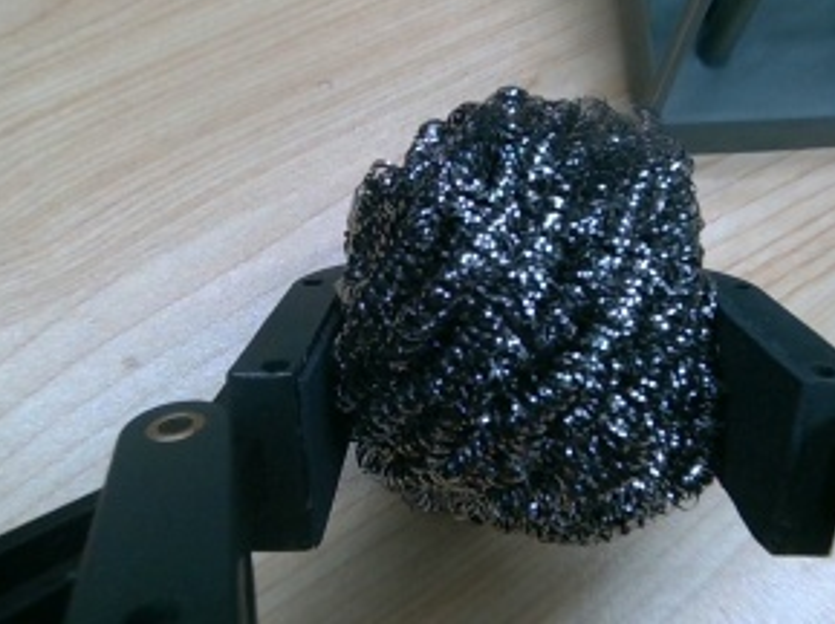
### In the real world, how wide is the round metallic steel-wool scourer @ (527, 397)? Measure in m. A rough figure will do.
0.05m

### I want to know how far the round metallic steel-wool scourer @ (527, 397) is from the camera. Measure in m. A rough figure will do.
0.07m

